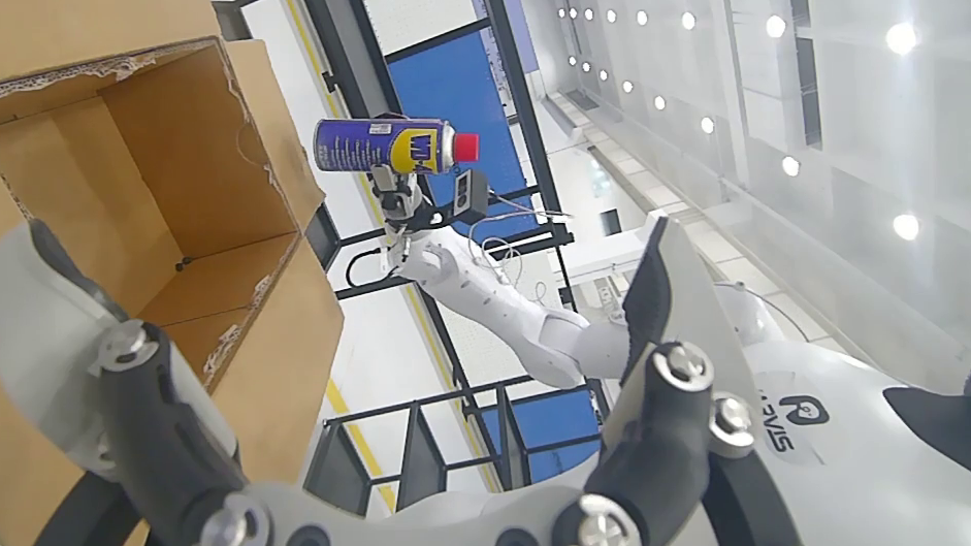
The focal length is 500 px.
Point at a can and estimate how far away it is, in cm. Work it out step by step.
Pixel: (410, 147)
Edges: (313, 146), (478, 146)
Size in pixels = 478 - 313 = 165 px
Actual size ~ 19.8 cm
Depth = focal length * actual size / size in pixels = 500 * 19.8 / 165 = 60.0 cm
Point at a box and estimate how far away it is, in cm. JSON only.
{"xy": [98, 108], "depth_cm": 51.6}
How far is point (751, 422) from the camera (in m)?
0.082
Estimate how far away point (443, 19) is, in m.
3.048
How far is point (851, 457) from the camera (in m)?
0.342
